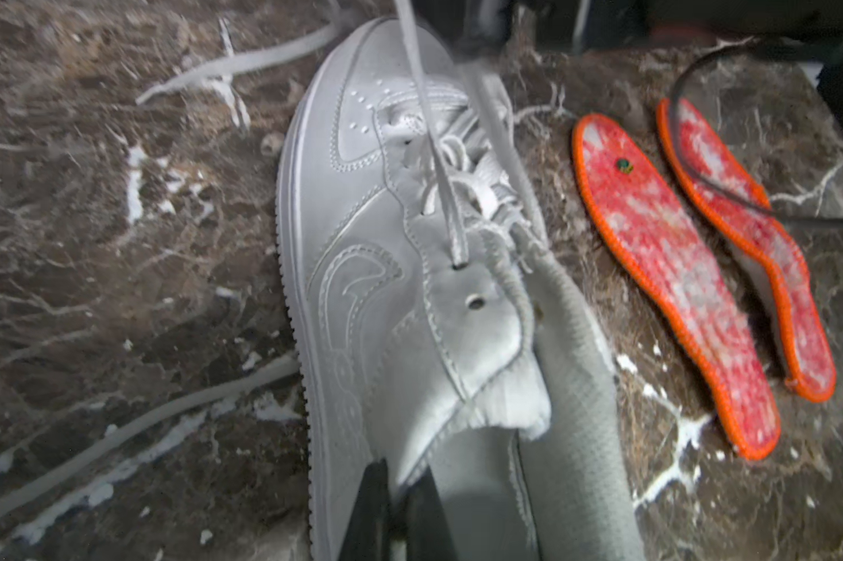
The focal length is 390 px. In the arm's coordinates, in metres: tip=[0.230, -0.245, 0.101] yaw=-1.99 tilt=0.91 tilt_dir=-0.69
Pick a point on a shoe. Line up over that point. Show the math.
Shoe: at (354, 221)
Where the gripper would land: (324, 459)
Offset right in the image ≈ -0.008 m (as if seen from straight overhead; perspective puts the point's pixel right of the landing spot)
Offset up in the image ≈ 0.074 m
Image right, in the arm's axes = (cos(yaw), sin(yaw)) = (cos(-1.99), sin(-1.99)) = (-0.407, -0.913)
Image up, in the arm's axes = (-sin(yaw), cos(yaw)) = (0.913, -0.407)
Move = offset right × image right + offset up × image up = -0.008 × (-0.407, -0.913) + 0.074 × (0.913, -0.407) = (0.071, -0.023) m
Target = tip + move = (0.230, -0.245) + (0.071, -0.023) = (0.301, -0.268) m
Distance to move = √(0.071² + (-0.023)²) = 0.075 m
Lined up before the move (within 0.02 m)? 0.075 ≥ 0.02, so no
